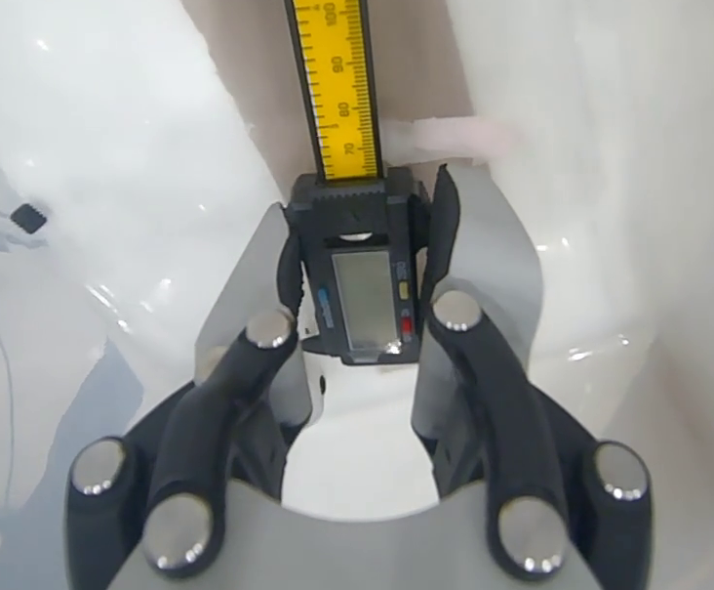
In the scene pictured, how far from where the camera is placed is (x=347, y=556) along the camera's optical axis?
0.062m

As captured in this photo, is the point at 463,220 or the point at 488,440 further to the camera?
the point at 463,220

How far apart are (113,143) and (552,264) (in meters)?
0.141

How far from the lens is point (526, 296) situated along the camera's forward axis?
9.7 cm

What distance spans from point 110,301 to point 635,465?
6.50 inches

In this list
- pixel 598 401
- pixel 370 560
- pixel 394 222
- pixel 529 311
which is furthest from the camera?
pixel 598 401

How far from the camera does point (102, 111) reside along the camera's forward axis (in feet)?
0.390

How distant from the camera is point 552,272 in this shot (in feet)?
0.518

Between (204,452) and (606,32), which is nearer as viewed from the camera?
(204,452)

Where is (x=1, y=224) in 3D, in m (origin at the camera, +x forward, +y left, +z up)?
(0.145, 0.114, 0.022)

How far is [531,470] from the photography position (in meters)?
0.068

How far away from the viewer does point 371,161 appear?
11.3 cm

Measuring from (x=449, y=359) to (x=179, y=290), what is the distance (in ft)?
0.373

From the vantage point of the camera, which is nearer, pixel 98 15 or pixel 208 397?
pixel 208 397

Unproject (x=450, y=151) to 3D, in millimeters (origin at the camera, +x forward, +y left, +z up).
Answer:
(126, -26, 39)

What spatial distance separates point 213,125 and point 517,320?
9.1 centimetres

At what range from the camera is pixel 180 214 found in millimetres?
143

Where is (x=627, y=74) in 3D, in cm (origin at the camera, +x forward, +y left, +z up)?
(10.9, -6.9, 5.5)

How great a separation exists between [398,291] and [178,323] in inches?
3.64

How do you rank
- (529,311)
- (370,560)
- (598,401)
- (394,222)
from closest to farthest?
(370,560) → (529,311) → (394,222) → (598,401)

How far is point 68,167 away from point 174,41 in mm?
53

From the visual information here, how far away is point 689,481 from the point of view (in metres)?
0.154

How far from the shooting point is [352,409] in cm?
21.8
